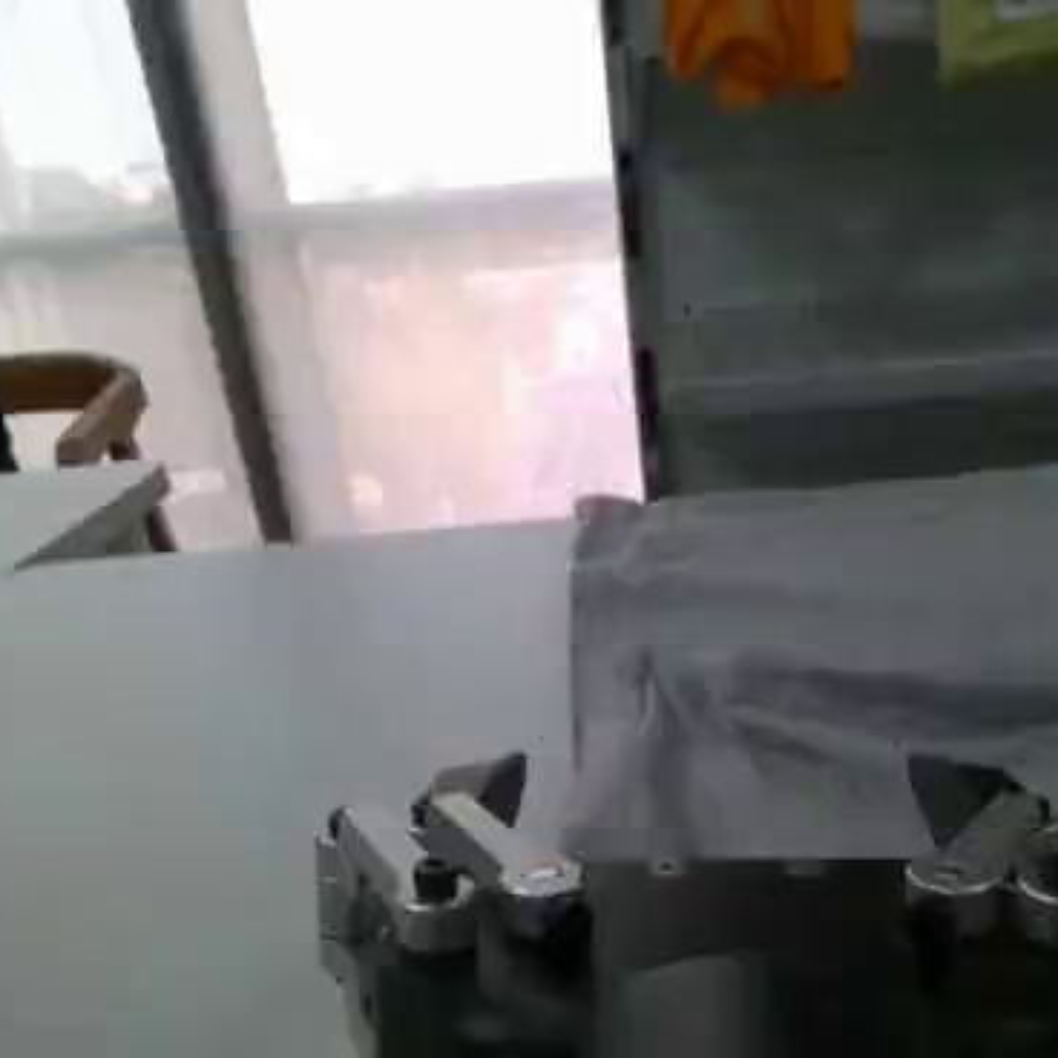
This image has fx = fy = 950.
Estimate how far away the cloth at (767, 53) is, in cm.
91.4
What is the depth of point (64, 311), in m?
1.629
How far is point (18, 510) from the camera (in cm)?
61.4
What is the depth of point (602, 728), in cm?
32.4
